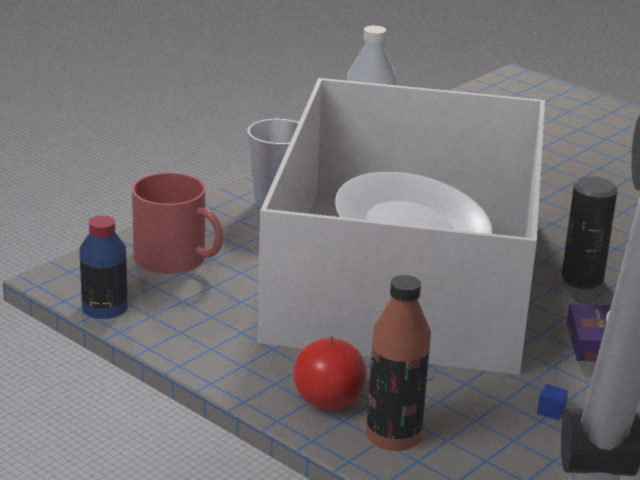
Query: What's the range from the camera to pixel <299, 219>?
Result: 5.2 ft
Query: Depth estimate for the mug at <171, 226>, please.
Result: 5.8 ft
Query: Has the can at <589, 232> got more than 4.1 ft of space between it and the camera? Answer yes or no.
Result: yes
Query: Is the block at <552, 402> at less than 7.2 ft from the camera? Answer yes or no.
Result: yes
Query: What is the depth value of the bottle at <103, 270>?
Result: 5.4 ft
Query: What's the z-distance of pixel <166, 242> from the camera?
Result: 5.8 ft
